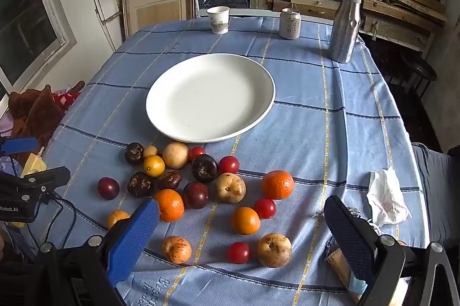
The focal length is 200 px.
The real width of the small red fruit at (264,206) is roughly 3 centimetres.
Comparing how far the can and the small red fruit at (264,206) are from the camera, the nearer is the small red fruit.
